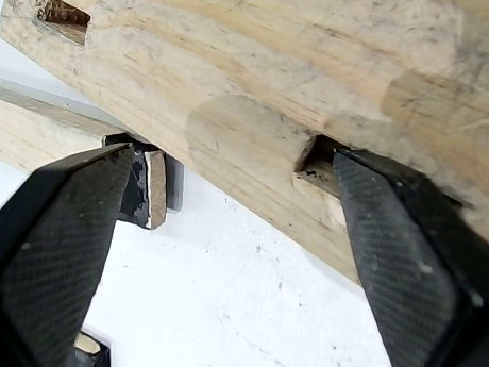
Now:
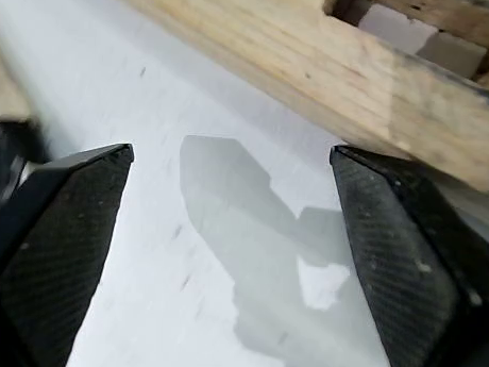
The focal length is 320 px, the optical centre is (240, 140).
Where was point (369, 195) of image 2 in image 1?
on the gripper
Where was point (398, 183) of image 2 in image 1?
on the gripper
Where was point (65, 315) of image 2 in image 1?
on the gripper
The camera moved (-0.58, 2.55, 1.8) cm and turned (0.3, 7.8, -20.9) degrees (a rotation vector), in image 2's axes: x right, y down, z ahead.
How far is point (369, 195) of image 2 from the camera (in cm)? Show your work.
In image 1: it moves with the camera, so can't triangulate
Estimated depth ≈ 6.9 cm
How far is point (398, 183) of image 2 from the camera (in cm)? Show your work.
In image 1: it moves with the camera, so can't triangulate
Estimated depth ≈ 6.4 cm
